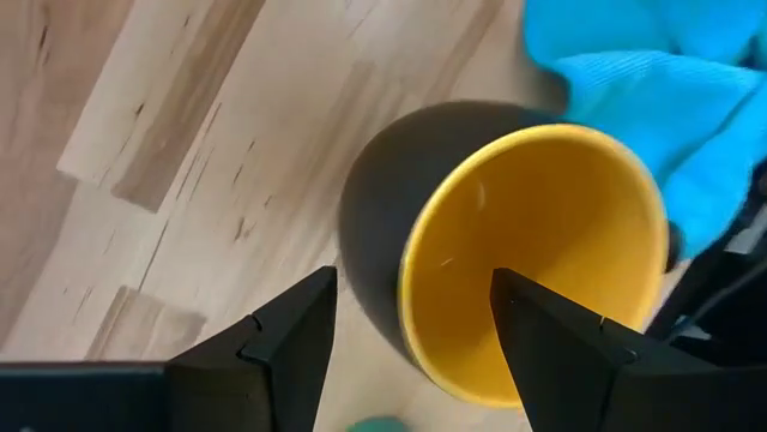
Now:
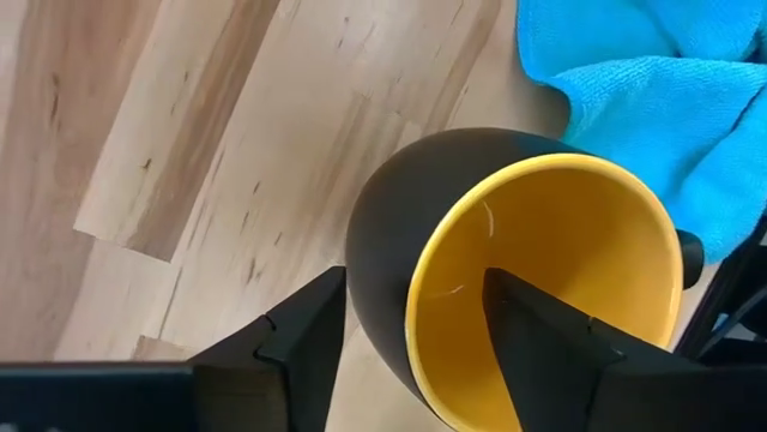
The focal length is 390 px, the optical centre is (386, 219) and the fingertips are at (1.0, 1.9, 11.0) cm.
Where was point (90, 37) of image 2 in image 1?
out of view
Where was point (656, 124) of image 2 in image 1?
[652, 116]
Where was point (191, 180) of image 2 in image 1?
[184, 129]
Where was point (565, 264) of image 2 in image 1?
[552, 241]
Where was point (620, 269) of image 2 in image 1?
[605, 250]
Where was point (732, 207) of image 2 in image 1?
[713, 204]
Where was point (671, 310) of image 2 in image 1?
[649, 292]
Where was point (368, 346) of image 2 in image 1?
[356, 308]
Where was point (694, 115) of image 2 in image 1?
[688, 112]
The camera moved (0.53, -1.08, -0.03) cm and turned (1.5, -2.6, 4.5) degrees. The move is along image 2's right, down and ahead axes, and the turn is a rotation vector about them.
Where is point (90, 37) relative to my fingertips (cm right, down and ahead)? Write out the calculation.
Same point in image 1: out of view, so can't triangulate
Depth by eye ≈ 16.7 cm
Right of the camera ≈ -12.9 cm
Down from the camera ≈ -7.9 cm
Offset = (right, down, depth) − fingertips = (-12.9, -7.9, 16.7) − (1.0, 1.9, 11.0) = (-13.9, -9.8, 5.7) cm
Between the fingers? no
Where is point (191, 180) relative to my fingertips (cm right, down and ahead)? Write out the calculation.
Same point in image 1: (184, 129)
Lens distortion: small
With the camera's turn undone = (184, 129) rotated by (-1.5, 2.6, -4.5) degrees = (201, 157)
Parallax in y = 157 − 180 = -23 px
Pixels from centre = 157 − 219 = -62 px
Depth = (focal length × move down − pixels from centre × move ahead) ÷ parallax = (390 × (-1.08) − (-62) × (-0.03)) ÷ (-23) = (-421.2 − 1.86) ÷ (-23) = -423.06 ÷ (-23) = 18.4 cm
Right of the camera = (x − centre x) × depth ÷ focal length = (191 − 386) × 18.4 ÷ 390 = -9.2 cm
Down from the camera = (y − centre y) × depth ÷ focal length = (180 − 219) × 18.4 ÷ 390 = -1.8 cm
Offset = (right, down, depth) − fingertips = (-9.2, -1.8, 18.4) − (1.0, 1.9, 11.0) = (-10.2, -3.7, 7.4) cm
Between the fingers? no
